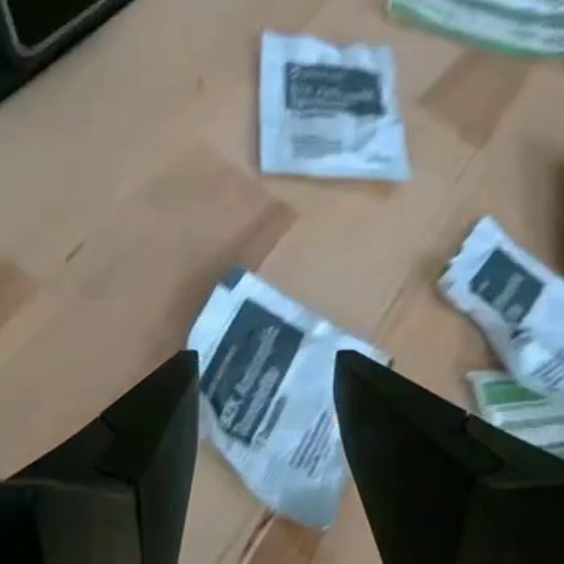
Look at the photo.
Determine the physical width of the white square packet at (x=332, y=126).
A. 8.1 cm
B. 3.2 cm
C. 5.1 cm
C
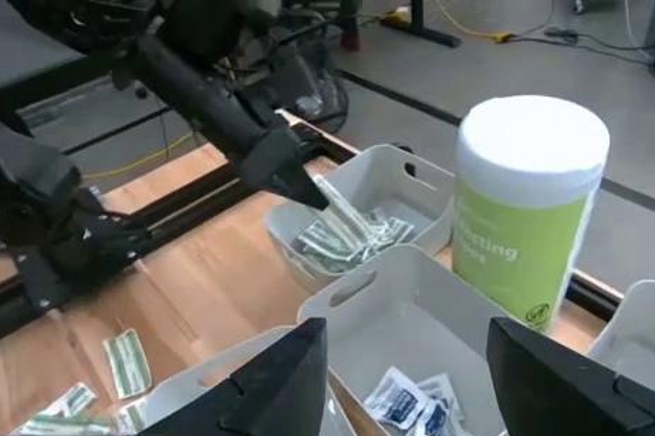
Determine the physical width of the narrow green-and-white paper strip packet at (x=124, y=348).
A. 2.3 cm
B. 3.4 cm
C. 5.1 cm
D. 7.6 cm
B
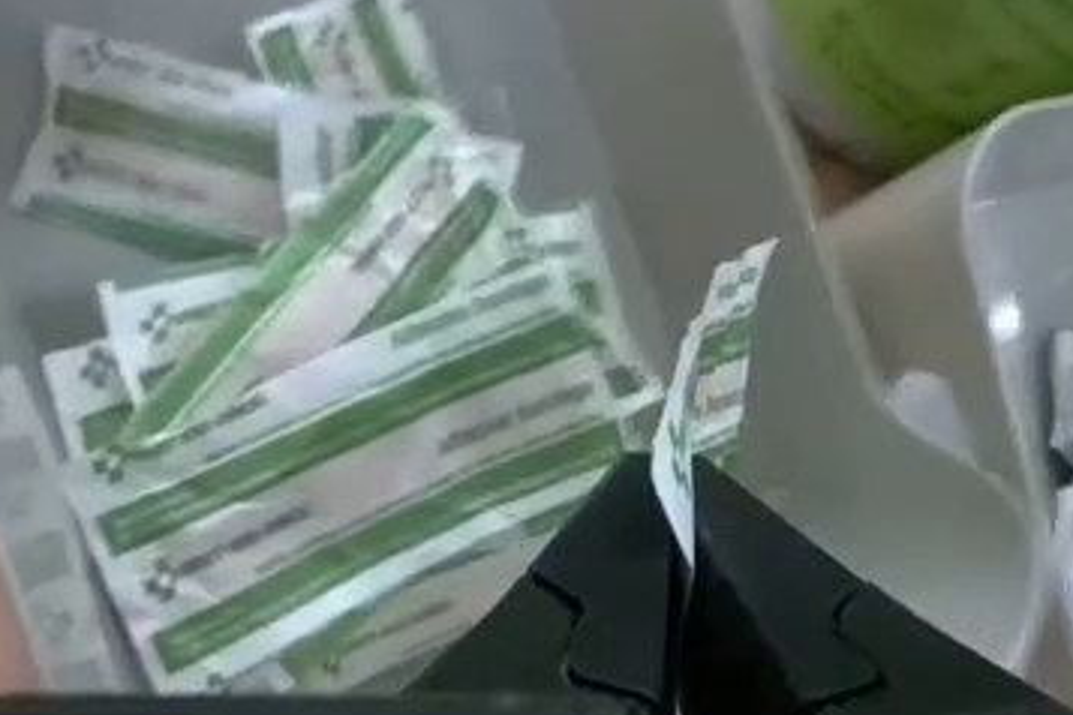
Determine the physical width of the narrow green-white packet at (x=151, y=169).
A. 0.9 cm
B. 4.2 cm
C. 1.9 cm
B
